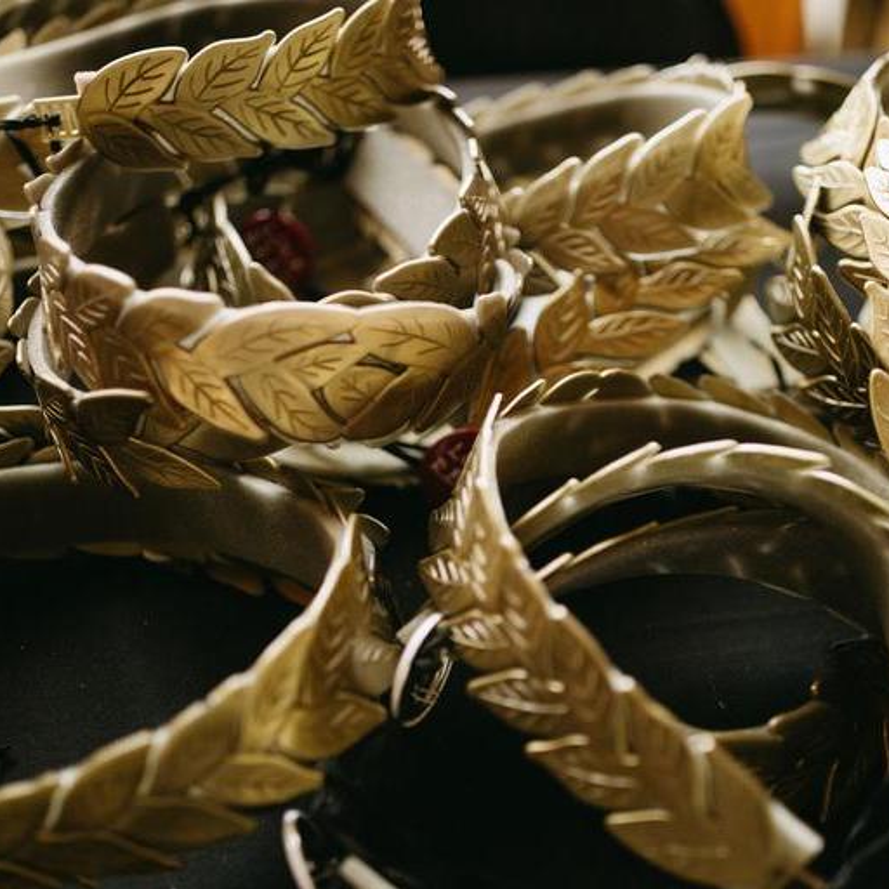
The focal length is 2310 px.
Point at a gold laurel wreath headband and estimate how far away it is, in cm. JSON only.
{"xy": [610, 700], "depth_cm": 44.1}
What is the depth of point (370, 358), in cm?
51.2
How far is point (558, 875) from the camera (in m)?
0.50
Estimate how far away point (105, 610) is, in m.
0.58
